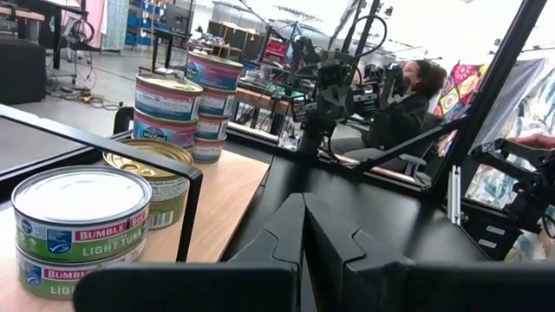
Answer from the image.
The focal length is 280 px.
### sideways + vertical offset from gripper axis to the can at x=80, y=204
left: 5.8 in, down: 1.6 in

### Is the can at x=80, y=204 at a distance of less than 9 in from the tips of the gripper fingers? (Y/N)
Y

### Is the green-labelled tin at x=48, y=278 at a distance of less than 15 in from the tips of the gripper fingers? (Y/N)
Y

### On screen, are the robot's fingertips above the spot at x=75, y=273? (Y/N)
Y

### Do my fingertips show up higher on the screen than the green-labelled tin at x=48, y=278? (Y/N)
Y

